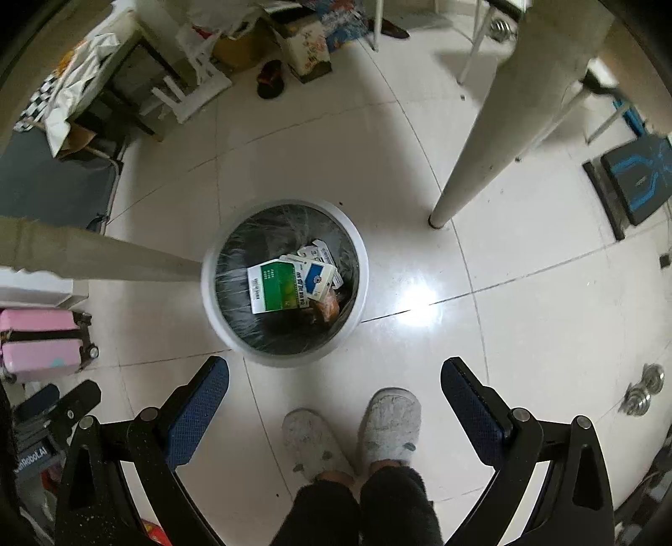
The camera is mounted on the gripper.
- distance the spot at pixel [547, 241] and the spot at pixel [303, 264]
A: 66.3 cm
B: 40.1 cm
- A
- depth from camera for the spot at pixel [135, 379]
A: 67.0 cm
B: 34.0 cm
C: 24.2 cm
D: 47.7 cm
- A
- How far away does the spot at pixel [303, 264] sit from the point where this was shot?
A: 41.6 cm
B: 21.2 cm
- A
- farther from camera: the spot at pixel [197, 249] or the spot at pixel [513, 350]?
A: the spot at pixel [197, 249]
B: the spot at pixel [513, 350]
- A
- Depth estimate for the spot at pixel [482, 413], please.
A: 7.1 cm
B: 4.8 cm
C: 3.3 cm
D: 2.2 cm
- A
